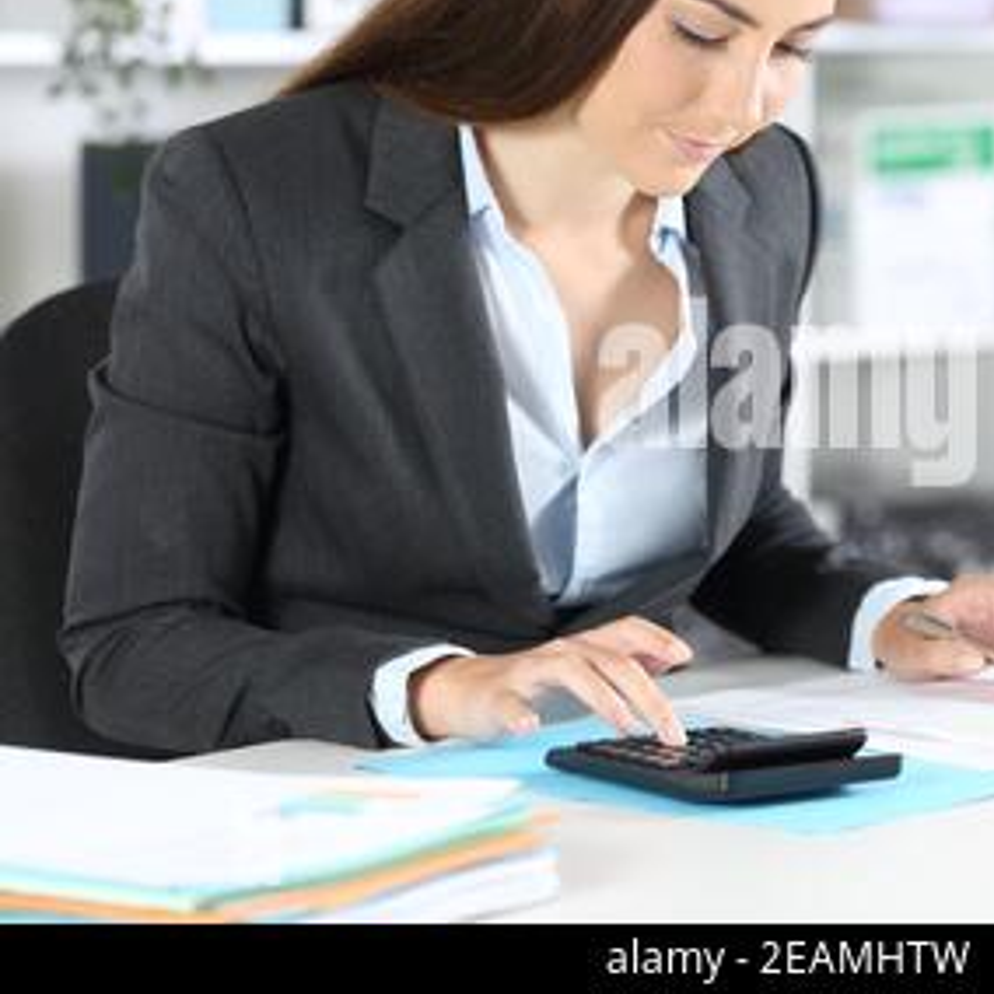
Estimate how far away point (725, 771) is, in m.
2.382
